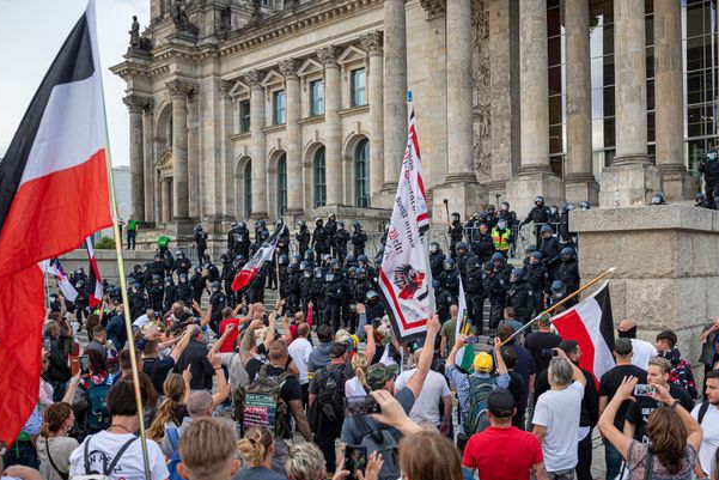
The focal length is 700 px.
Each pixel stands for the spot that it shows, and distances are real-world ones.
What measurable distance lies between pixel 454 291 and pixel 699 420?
9.94 metres

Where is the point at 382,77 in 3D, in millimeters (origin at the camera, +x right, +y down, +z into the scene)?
(1040, -7397, 32053)

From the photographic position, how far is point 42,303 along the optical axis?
3.71 meters

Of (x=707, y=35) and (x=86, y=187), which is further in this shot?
(x=707, y=35)

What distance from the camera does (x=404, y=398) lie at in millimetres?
4698

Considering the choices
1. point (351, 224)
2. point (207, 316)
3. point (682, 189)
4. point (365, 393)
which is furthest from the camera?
point (351, 224)

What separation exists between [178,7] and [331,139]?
14104 millimetres

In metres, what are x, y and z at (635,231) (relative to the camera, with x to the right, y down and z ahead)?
(3.90, -0.12, 9.79)

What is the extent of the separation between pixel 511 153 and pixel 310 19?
1612cm

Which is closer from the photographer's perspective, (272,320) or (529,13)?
(272,320)

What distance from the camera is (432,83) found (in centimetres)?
2697

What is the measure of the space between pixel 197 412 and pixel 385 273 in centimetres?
263

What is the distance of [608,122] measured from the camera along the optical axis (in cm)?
2416

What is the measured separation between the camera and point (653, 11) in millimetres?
21896

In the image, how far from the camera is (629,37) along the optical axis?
19.2 metres

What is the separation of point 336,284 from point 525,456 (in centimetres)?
1227

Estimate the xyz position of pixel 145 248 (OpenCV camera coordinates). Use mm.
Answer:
(-13174, 526, 43388)

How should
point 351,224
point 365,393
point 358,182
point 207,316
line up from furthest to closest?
point 358,182 → point 351,224 → point 207,316 → point 365,393

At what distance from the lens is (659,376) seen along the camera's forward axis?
14.9 feet

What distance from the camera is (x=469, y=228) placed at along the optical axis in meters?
19.1

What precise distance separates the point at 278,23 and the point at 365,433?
35.7m

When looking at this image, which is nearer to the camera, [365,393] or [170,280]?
[365,393]

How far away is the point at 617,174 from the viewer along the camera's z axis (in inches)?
756
